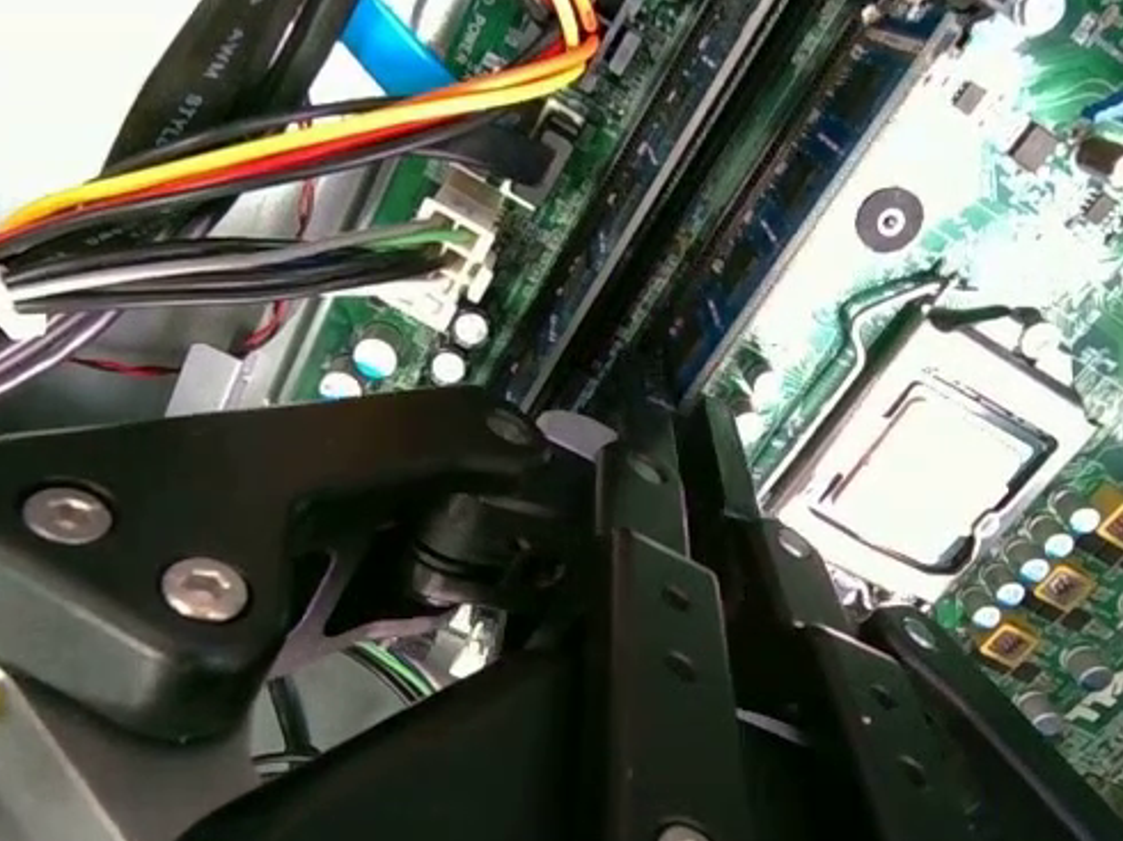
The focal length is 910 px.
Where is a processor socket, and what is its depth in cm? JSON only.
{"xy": [924, 461], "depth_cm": 18.0}
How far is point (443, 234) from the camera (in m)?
0.135
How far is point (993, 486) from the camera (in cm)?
18.4
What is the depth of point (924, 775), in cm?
8.7
